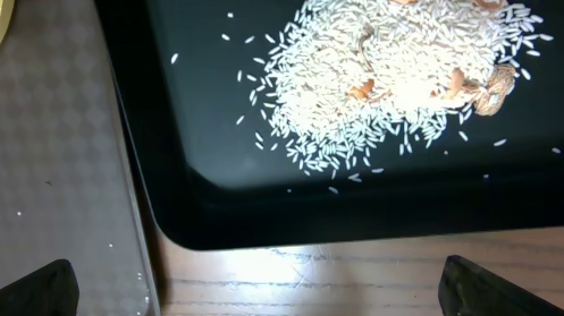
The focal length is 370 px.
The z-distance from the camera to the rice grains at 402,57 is 7.9 inches.
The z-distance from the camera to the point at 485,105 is 8.2 inches.
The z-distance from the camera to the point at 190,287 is 10.8 inches.
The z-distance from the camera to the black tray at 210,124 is 9.0 inches.
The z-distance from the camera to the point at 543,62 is 7.9 inches.
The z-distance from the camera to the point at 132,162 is 9.5 inches.
